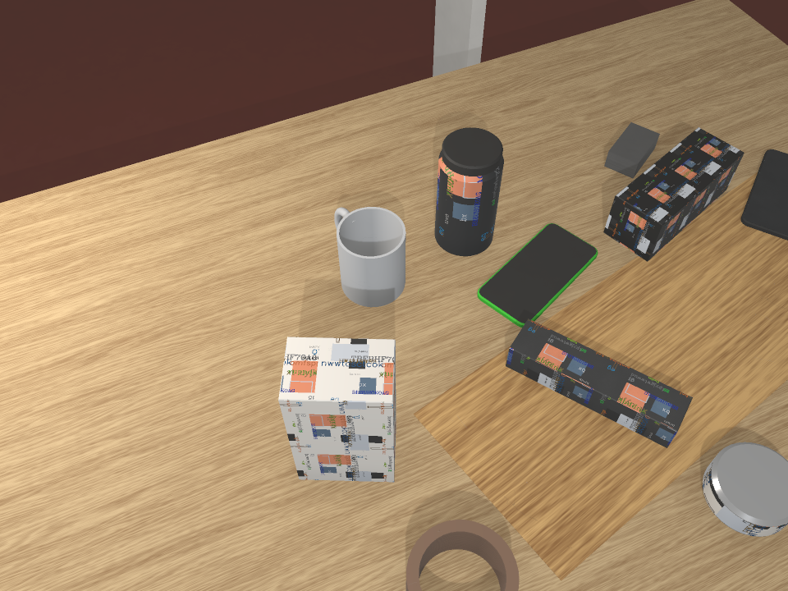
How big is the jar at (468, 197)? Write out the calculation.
True size ≈ 15.7 cm
Edge pixels: (465, 255), (473, 127)
Size in pixels = √((473 - 465)² + (255 - 127)²) = 128 px
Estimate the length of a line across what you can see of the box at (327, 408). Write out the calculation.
True size ≈ 9.7 cm
Edge pixels: (280, 408), (394, 410)
Size in pixels = √((394 - 280)² + (410 - 408)²) = 114 px
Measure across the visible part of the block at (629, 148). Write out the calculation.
True size ≈ 4.7 cm
Edge pixels: (617, 139), (645, 159)
Size in pixels = √((645 - 617)² + (159 - 139)²) = 34 px
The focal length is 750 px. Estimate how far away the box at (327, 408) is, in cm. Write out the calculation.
Distance from the camera = focal length × true size / size in pixels = 750 × 9.7 / 114 = 63.8 cm
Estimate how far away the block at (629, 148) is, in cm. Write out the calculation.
Distance from the camera = focal length × true size / size in pixels = 750 × 4.7 / 34 = 103.7 cm
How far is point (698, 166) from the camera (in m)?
0.93
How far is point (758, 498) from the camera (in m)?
0.70
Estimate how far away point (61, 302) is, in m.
0.89
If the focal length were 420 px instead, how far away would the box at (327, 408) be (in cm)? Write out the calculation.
Distance from the camera = focal length × true size / size in pixels = 420 × 9.7 / 114 = 35.7 cm
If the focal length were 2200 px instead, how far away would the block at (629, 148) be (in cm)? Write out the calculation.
Distance from the camera = focal length × true size / size in pixels = 2200 × 4.7 / 34 = 304.1 cm
